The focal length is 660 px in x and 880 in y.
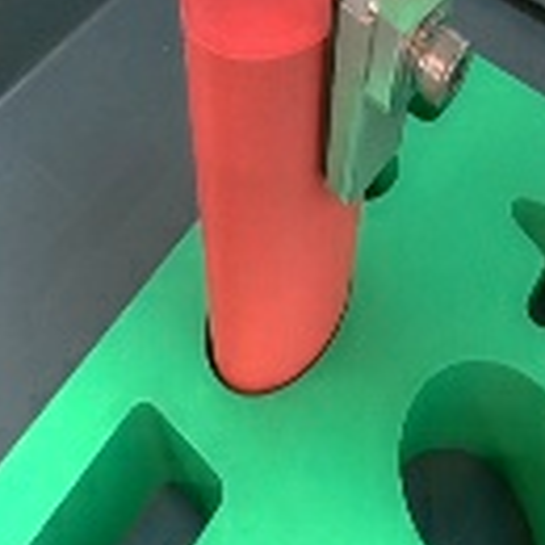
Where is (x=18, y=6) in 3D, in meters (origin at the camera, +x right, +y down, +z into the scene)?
(-0.129, -0.101, 0.322)

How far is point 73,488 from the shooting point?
0.189m

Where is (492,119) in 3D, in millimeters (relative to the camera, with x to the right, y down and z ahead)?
(83, -43, 246)

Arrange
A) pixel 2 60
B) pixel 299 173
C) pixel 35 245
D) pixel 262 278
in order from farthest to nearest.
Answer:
pixel 2 60, pixel 35 245, pixel 262 278, pixel 299 173

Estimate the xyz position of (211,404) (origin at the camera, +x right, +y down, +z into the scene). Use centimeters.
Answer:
(-1.8, 3.0, 19.9)

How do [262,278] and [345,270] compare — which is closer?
[262,278]

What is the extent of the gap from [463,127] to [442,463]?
0.305 feet

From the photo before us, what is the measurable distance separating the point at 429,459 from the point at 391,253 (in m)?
0.061

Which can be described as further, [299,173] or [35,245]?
[35,245]

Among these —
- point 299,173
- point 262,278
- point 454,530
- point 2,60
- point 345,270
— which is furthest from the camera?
point 2,60

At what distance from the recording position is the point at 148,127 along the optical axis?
317mm

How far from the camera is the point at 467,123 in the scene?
0.807ft

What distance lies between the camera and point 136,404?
19.9 cm

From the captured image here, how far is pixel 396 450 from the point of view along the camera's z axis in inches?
7.56

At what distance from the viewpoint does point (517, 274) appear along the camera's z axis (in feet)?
0.711

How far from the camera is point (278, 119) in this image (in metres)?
0.119

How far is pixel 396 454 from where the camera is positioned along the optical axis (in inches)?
7.53

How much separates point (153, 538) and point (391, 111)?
0.517 feet

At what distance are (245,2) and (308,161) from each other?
0.028 metres

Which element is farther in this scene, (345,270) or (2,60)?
(2,60)

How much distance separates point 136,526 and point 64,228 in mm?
112

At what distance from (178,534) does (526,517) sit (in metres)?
0.121

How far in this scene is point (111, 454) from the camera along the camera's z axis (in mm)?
199
